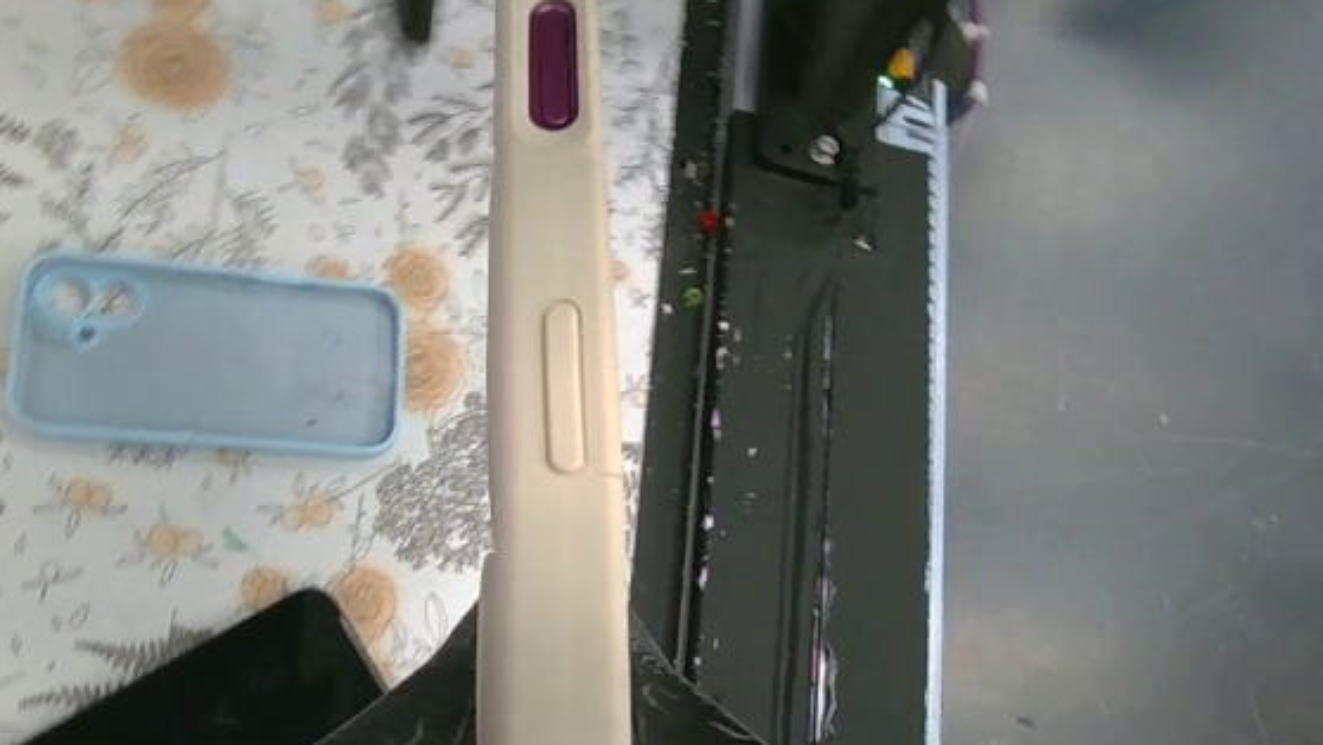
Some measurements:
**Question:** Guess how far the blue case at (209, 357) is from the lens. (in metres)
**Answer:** 0.382 m

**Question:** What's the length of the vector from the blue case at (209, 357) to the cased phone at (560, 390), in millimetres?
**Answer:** 334 mm

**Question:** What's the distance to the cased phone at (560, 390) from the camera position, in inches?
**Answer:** 3.4 in

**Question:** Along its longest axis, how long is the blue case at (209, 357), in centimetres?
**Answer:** 15.4 cm

